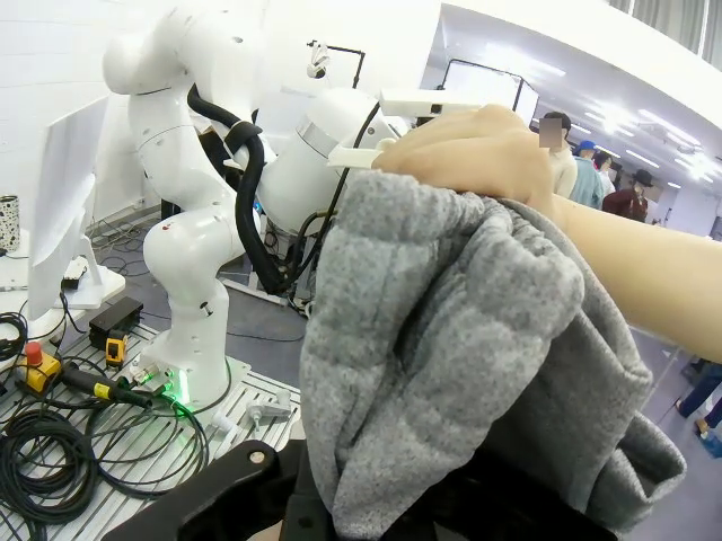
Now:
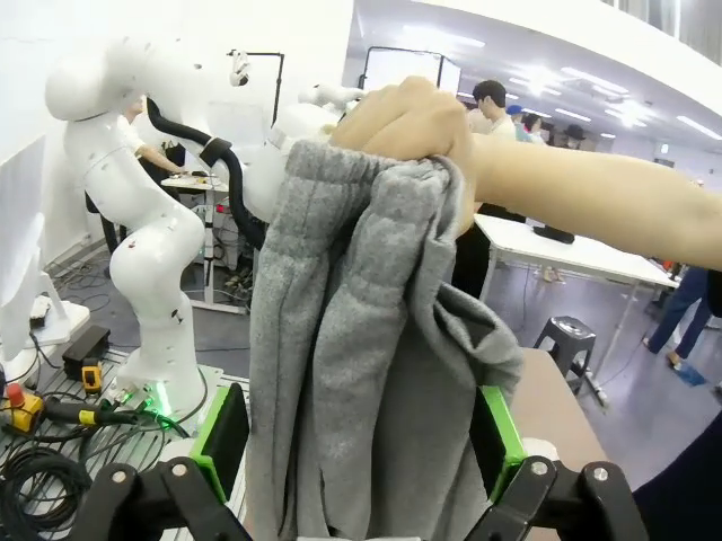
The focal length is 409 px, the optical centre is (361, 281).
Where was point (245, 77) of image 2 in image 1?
[322, 70]
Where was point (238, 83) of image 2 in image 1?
[315, 76]
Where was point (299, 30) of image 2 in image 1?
[383, 32]
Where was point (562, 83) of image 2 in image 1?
[636, 125]
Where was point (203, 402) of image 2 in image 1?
[224, 397]
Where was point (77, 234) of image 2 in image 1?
[131, 198]
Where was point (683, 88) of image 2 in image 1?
out of view
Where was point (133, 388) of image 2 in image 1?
[155, 370]
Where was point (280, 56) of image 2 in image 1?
[360, 54]
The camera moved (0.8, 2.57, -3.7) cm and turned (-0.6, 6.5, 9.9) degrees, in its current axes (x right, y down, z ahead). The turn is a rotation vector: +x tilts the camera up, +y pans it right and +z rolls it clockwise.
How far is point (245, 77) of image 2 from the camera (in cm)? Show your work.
Same point in image 1: (322, 70)
Lens distortion: too large to triangulate
Estimated depth ≈ 219.5 cm
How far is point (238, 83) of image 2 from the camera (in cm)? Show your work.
Same point in image 1: (315, 76)
Lens distortion: too large to triangulate
Estimated depth ≈ 220.8 cm
